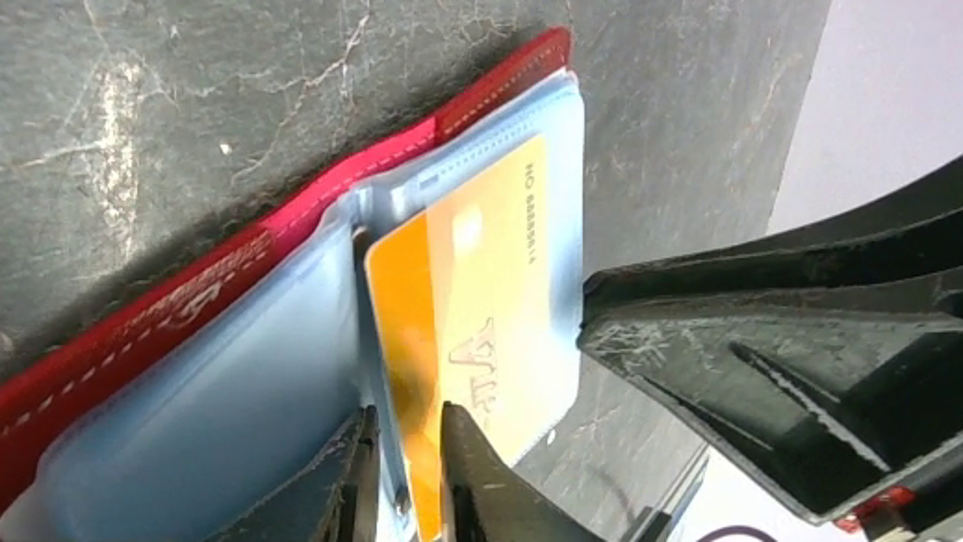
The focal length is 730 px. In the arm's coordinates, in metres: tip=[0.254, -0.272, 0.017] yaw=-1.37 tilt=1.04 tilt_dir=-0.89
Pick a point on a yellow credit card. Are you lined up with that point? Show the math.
Yellow credit card: at (461, 275)
Where the gripper would land if it went straight down: (400, 426)
Offset right in the image: about 0.017 m
Offset up in the image: about 0.028 m
Image right, in the arm's axes = (cos(yaw), sin(yaw)) = (cos(-1.37), sin(-1.37)) = (0.199, -0.980)
Image up, in the arm's axes = (-sin(yaw), cos(yaw)) = (0.980, 0.199)
Move = offset right * image right + offset up * image up = 0.017 * (0.199, -0.980) + 0.028 * (0.980, 0.199) = (0.031, -0.011) m
New position = tip + move = (0.254, -0.272) + (0.031, -0.011) = (0.285, -0.283) m
Length of the move = sqrt(0.031^2 + (-0.011)^2) = 0.033 m
Lined up (within 0.02 m)? 0.033 >= 0.02, so no
